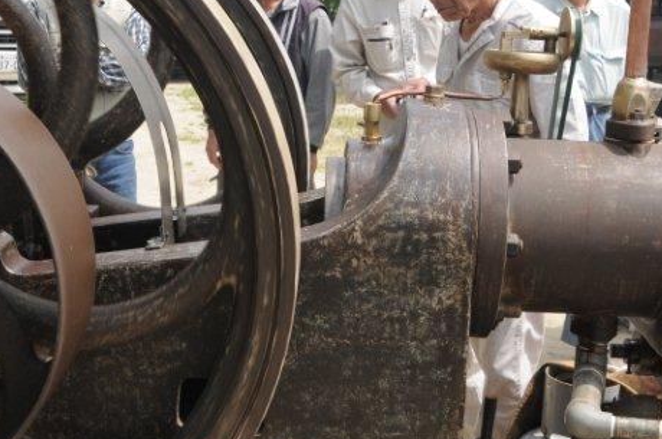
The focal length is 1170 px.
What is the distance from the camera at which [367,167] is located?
5.55 ft

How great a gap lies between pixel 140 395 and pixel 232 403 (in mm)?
255

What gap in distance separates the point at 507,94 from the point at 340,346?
30.1 inches

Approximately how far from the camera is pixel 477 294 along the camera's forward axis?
5.36 ft

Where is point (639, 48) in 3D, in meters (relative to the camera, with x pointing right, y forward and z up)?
(0.48, 1.88, 0.27)

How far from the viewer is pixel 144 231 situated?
2.04 metres

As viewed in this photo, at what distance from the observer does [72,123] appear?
5.62 feet

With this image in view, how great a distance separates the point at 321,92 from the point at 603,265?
2652 mm

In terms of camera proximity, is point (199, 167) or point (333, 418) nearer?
point (333, 418)

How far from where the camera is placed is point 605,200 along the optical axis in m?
1.66

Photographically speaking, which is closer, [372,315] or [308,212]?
[372,315]

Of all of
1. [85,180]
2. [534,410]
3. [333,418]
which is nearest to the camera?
[333,418]

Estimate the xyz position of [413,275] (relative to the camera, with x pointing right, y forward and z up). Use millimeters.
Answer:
(107, 1572, -73)

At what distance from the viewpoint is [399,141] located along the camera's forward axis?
5.49 feet

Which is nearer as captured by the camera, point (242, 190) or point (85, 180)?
point (242, 190)

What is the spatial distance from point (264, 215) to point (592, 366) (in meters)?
0.64

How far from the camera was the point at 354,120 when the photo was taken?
1091cm

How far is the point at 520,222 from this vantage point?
1.66 m

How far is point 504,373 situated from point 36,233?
1.60m

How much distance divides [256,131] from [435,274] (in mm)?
347

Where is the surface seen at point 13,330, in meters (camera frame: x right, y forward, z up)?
(-0.43, 1.54, -0.15)

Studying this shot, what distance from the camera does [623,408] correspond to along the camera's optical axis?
2.00m

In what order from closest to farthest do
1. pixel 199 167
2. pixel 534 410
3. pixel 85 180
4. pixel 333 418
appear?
pixel 333 418 → pixel 85 180 → pixel 534 410 → pixel 199 167
